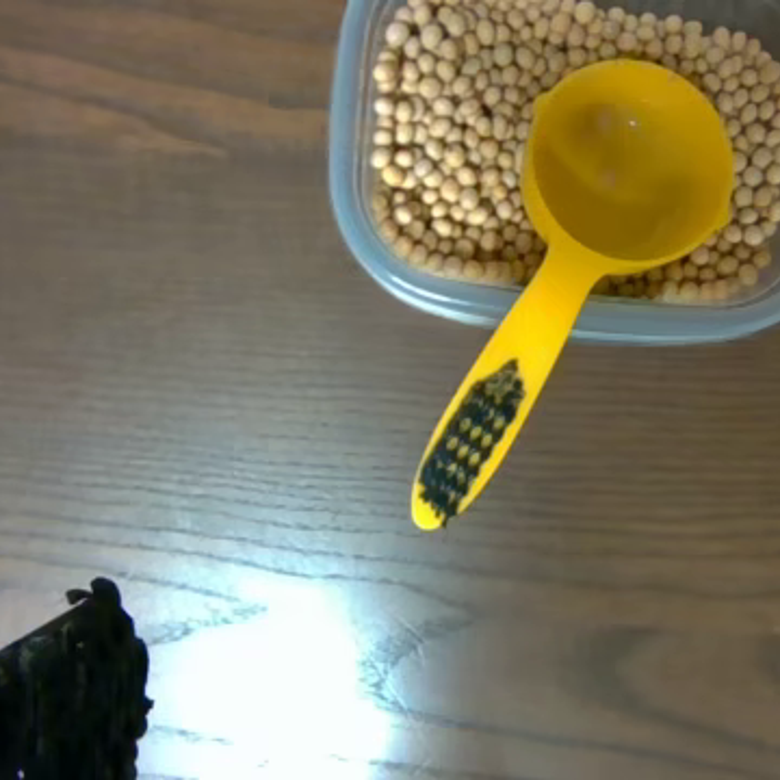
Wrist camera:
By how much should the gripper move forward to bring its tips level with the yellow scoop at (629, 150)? Around 0.162 m.
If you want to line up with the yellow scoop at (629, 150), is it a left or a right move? Right.
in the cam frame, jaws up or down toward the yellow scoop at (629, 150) Up.
